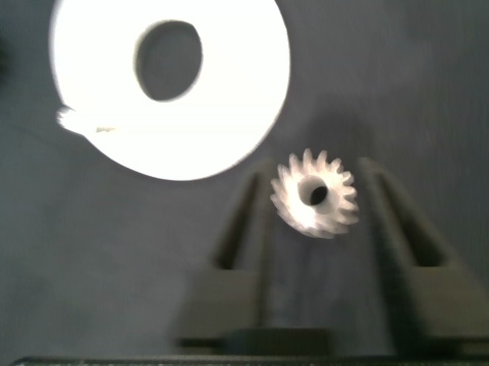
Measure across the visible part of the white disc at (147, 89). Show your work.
Actual size ≈ 14.0 cm
Opposite edges: (58, 89), (285, 89)
Size in pixels = 285 − 58 = 227 px
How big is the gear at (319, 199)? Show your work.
Actual size ≈ 3.6 cm
Opposite edges: (289, 163), (346, 231)
Size in pixels = √((346 − 289)² + (231 − 163)²) = 89 px
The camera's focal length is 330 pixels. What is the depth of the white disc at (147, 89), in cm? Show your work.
Depth = focal length × actual size / size in pixels = 330 × 14.0 / 227 = 20.4 cm
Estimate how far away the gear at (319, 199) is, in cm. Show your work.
Depth = focal length × actual size / size in pixels = 330 × 3.6 / 89 = 13.3 cm
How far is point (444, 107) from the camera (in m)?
0.179
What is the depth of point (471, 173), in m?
0.182
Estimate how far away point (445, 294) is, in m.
0.072
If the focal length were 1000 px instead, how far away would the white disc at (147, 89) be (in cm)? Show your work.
Depth = focal length × actual size / size in pixels = 1000 × 14.0 / 227 = 61.7 cm
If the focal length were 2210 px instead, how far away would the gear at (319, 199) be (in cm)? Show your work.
Depth = focal length × actual size / size in pixels = 2210 × 3.6 / 89 = 89.4 cm
